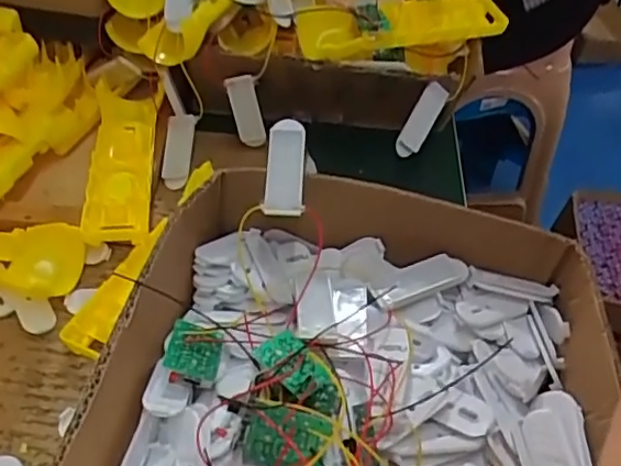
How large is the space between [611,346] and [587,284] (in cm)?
4.1

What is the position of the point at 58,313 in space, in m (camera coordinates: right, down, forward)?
(-0.156, 0.050, 0.390)

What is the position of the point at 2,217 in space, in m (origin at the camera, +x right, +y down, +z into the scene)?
(-0.208, -0.011, 0.422)

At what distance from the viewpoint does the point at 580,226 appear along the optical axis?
0.99 metres

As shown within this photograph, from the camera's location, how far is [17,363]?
1.203ft

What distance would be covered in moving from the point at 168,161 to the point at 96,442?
257 millimetres

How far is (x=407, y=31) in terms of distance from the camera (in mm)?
498

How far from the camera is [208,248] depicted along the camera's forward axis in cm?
35.7

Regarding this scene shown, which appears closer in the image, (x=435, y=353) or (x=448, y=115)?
(x=435, y=353)

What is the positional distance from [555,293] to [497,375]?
0.07 m

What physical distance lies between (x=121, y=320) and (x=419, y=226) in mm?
175

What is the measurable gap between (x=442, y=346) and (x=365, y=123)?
0.25 m

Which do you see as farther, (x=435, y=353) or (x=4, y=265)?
(x=4, y=265)

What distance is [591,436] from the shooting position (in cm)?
30.7

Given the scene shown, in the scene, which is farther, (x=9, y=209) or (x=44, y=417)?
(x=9, y=209)

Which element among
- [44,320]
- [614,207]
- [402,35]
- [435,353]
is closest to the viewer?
[435,353]

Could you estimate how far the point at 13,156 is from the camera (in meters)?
0.45

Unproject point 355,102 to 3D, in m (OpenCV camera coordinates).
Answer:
(0.036, -0.104, 0.515)

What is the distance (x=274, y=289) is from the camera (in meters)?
0.35

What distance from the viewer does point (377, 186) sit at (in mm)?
356

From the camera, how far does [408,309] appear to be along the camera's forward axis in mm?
354

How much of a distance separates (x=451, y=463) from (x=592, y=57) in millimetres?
2028

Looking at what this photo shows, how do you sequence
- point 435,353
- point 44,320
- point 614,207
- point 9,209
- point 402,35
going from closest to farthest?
point 435,353, point 44,320, point 9,209, point 402,35, point 614,207
